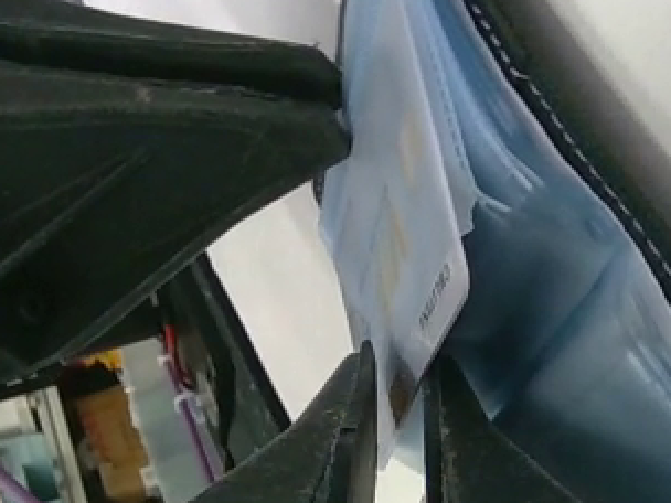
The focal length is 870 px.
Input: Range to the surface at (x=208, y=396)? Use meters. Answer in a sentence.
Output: Measured from the camera, the surface at (x=208, y=396) is 0.441 meters away.
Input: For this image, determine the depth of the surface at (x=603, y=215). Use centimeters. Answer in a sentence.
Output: The z-distance from the camera to the surface at (x=603, y=215) is 10.2 centimeters.
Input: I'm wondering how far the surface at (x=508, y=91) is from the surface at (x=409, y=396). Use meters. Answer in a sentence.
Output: The surface at (x=508, y=91) lies at a distance from the surface at (x=409, y=396) of about 0.055 meters.
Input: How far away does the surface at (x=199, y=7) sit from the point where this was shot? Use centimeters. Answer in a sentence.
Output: The distance between the lens and the surface at (x=199, y=7) is 29.1 centimeters.
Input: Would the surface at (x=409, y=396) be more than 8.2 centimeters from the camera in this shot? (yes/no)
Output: yes
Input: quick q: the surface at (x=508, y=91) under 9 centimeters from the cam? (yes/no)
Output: no
